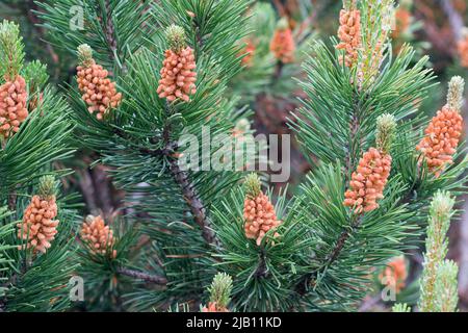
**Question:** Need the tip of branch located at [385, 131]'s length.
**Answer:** About 0.9 inches.

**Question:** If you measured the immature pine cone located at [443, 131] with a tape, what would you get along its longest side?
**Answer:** About 2.4 inches.

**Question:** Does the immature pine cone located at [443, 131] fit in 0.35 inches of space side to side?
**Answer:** No.

